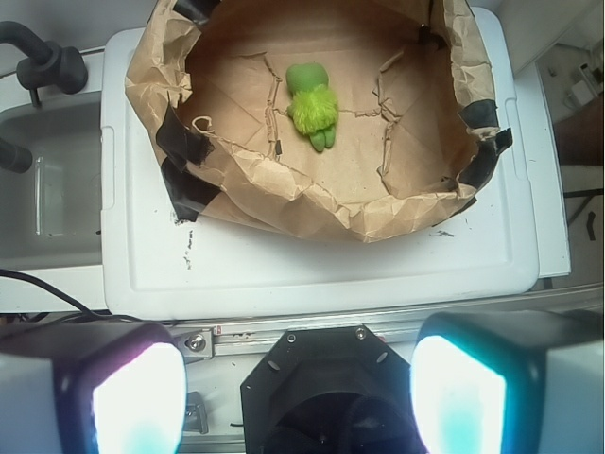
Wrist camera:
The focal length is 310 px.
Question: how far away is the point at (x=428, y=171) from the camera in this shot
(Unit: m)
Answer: Around 0.285 m.

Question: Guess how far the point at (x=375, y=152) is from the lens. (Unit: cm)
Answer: Close to 29.2 cm.

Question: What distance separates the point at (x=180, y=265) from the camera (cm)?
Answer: 29.1 cm from the camera.

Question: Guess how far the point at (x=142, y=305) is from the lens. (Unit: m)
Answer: 0.289 m from the camera.

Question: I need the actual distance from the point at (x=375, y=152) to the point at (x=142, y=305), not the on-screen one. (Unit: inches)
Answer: Roughly 10.3 in in a straight line.

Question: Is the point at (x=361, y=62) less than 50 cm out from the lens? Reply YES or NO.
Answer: YES

